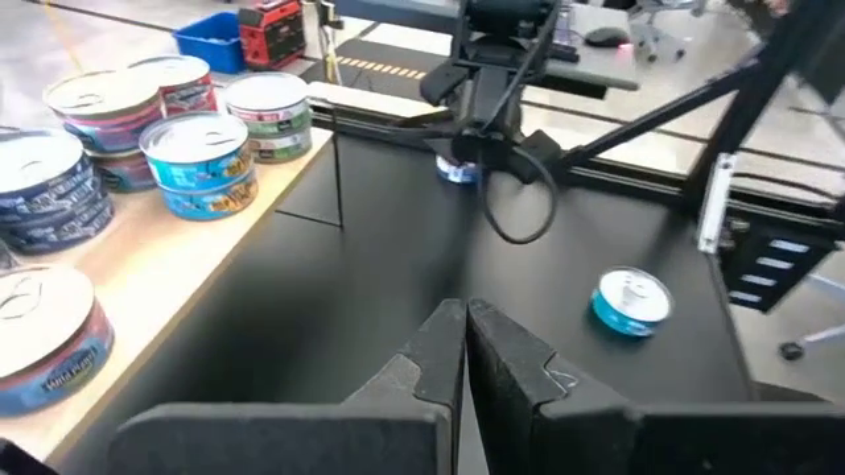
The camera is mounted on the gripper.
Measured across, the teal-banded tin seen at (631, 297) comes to 8 centimetres.
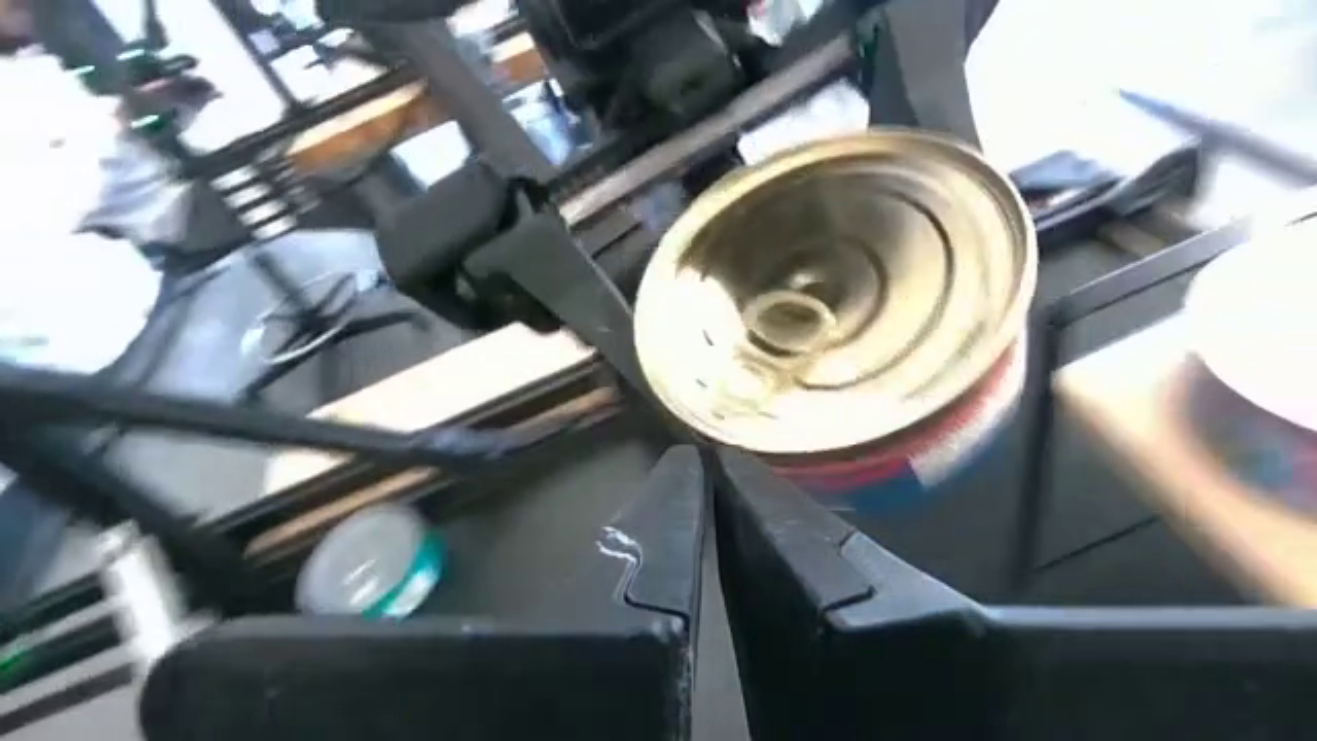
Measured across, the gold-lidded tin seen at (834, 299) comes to 9 centimetres.
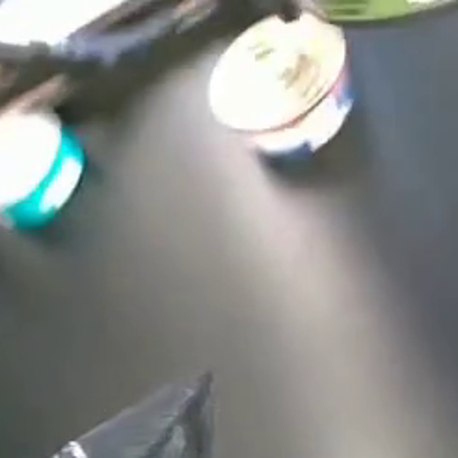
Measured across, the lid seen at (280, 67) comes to 9 centimetres.
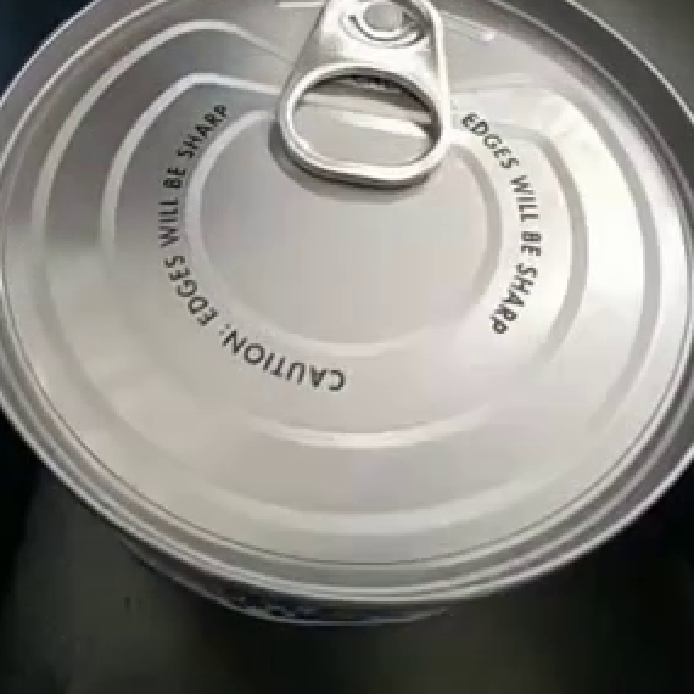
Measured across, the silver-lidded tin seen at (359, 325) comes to 8 centimetres.
